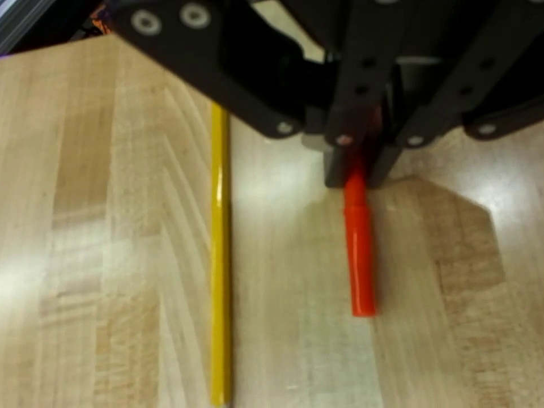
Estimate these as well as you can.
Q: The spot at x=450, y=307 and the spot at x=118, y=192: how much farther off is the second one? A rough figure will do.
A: 4 cm
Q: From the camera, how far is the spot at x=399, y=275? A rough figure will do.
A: 14 cm
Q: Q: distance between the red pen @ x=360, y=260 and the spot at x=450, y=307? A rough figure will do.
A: 3 cm
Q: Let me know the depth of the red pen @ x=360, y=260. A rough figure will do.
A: 14 cm
